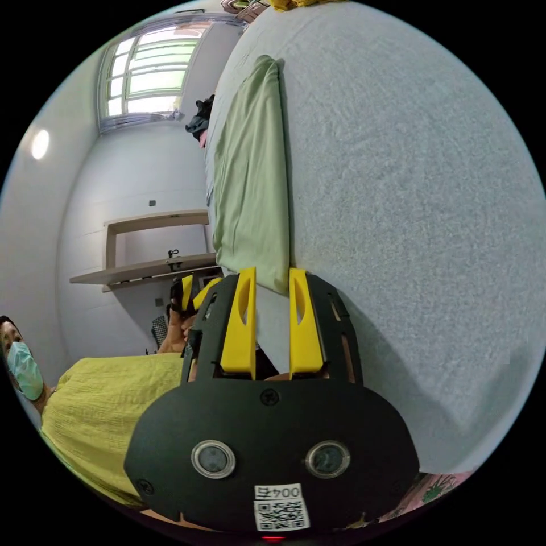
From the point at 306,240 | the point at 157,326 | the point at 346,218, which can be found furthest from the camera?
the point at 157,326

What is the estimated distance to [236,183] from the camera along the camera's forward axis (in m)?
0.276

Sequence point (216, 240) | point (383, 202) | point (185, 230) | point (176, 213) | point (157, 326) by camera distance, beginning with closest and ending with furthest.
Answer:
point (383, 202) → point (216, 240) → point (157, 326) → point (176, 213) → point (185, 230)

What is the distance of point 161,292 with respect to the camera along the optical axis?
2002 millimetres

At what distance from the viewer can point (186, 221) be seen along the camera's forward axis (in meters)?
2.453

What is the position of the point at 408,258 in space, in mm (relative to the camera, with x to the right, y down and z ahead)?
(87, -13, 80)

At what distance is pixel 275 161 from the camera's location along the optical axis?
0.162 m

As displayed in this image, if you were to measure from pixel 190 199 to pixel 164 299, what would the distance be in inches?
67.51

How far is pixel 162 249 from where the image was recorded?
2.595 m

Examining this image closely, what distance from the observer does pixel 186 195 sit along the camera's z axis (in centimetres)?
231.7

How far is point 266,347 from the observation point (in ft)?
0.841

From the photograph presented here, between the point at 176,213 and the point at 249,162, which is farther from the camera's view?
the point at 176,213

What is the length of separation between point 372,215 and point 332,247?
47 millimetres

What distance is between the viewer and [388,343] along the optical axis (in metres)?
0.097

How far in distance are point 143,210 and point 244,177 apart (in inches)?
112.58

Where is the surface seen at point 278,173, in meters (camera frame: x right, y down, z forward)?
(0.006, -0.125, 0.165)

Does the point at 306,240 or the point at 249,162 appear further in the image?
the point at 249,162

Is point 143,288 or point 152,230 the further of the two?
point 152,230

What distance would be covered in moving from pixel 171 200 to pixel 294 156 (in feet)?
9.658

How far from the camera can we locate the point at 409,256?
0.079m

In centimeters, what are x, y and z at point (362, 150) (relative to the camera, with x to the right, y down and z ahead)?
(6.9, -9.9, 8.7)

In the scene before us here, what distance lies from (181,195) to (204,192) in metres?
0.420

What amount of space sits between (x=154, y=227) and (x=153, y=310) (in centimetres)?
143.2
